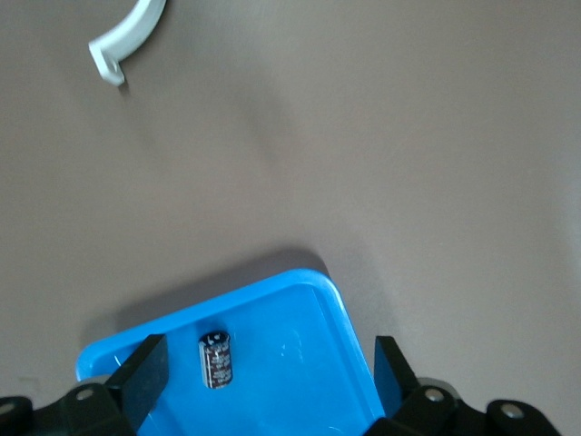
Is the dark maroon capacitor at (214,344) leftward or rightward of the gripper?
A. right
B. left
B. left
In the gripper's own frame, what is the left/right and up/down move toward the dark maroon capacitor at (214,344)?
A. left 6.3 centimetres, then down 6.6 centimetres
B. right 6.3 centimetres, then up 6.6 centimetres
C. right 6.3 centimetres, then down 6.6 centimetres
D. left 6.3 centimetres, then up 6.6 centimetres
A. left 6.3 centimetres, then down 6.6 centimetres
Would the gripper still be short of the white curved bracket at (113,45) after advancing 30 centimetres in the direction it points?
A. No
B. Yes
A. No
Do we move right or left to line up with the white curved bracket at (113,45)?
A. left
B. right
A. left
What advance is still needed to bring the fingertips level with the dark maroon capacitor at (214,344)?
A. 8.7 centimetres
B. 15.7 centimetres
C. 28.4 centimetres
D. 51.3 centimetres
B. 15.7 centimetres
